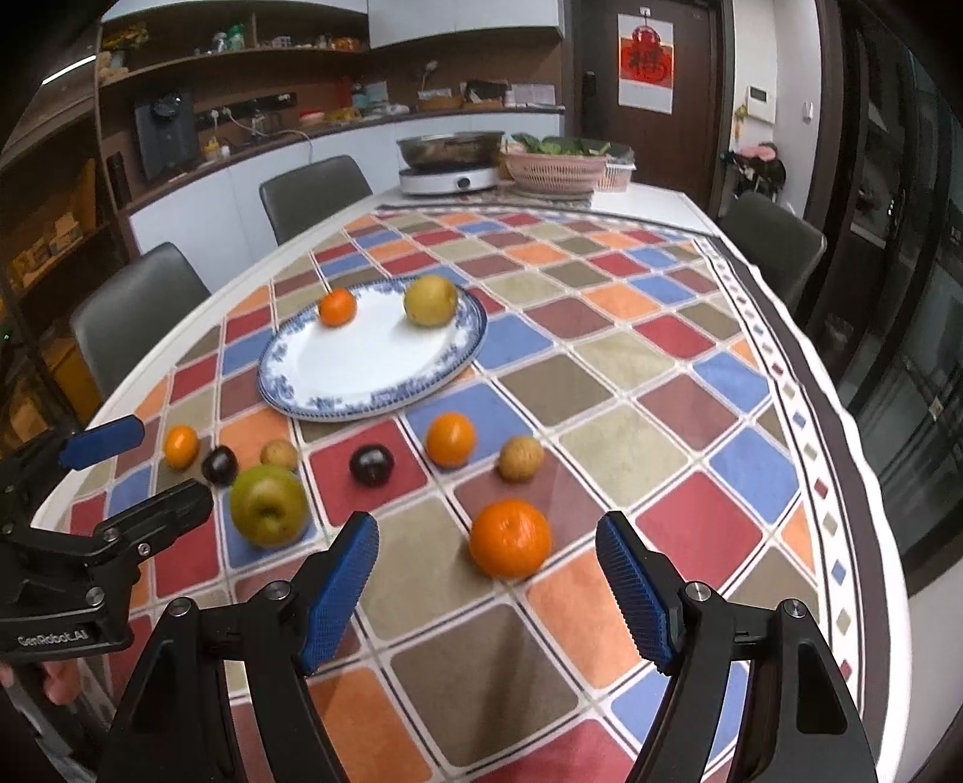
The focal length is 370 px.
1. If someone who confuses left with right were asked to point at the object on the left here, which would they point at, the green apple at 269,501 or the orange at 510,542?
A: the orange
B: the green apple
A
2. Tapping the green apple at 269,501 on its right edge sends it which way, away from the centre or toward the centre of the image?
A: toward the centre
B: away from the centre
B
